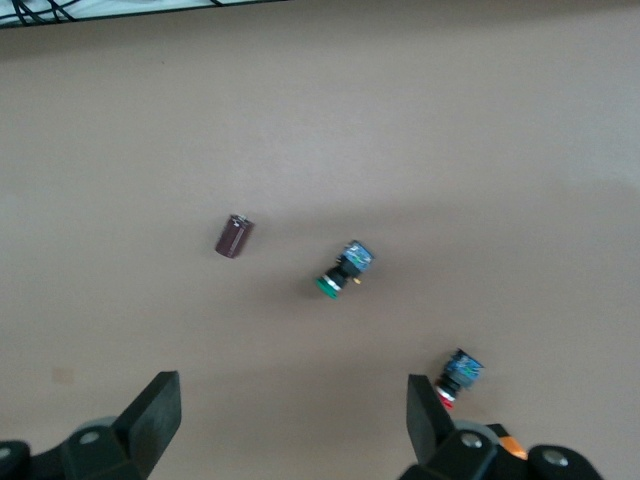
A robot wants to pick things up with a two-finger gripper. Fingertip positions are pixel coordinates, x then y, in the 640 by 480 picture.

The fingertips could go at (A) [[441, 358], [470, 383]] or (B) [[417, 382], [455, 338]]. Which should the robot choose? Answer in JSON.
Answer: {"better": "A", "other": "misses"}

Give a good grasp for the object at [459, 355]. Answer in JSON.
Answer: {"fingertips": [[434, 362], [479, 380]]}

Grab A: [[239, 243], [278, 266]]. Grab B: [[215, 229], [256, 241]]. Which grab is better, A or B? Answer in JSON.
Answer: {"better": "B", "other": "finger_hits_object"}

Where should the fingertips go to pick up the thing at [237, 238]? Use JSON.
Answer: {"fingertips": [[218, 226], [253, 244]]}

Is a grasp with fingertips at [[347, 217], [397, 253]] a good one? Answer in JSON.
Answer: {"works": false, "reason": "misses"}

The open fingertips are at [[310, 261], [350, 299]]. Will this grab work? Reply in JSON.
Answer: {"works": true}

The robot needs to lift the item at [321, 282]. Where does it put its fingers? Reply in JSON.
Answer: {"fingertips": [[329, 254], [363, 284]]}

